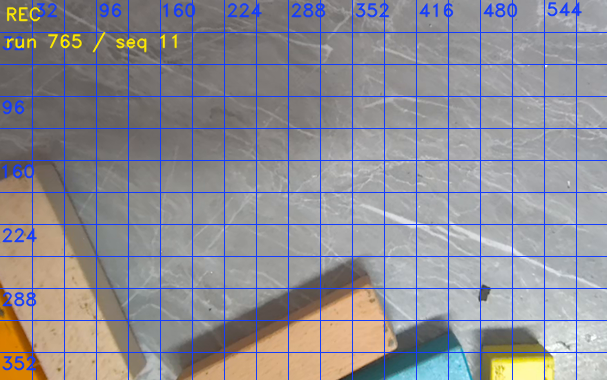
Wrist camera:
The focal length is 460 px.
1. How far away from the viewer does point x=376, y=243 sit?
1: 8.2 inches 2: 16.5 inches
1
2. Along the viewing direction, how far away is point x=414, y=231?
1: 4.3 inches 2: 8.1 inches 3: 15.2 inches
2
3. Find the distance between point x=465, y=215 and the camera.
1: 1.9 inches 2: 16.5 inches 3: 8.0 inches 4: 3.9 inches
3
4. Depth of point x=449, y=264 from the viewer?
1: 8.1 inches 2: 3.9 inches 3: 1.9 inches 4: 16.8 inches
1
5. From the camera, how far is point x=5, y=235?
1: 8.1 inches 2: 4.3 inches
1
